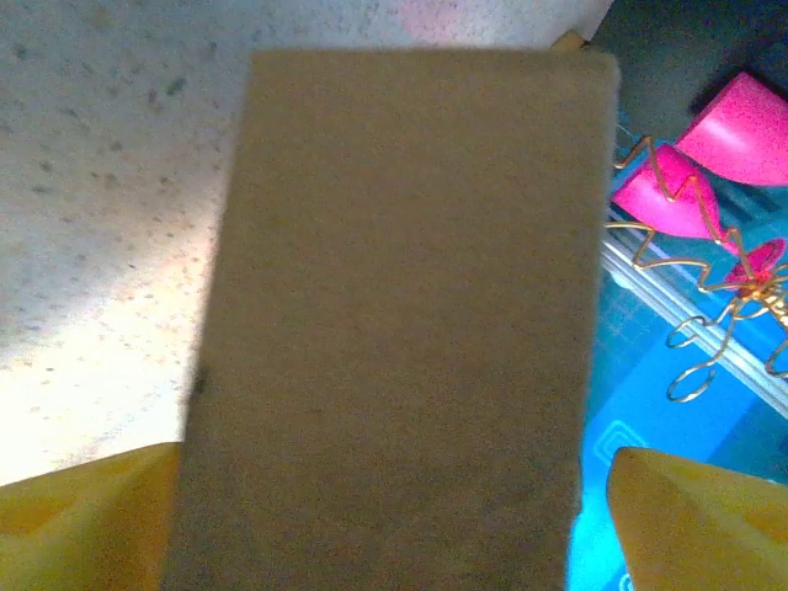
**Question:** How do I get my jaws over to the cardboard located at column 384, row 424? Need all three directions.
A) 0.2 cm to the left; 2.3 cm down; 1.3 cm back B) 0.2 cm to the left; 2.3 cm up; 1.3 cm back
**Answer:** B

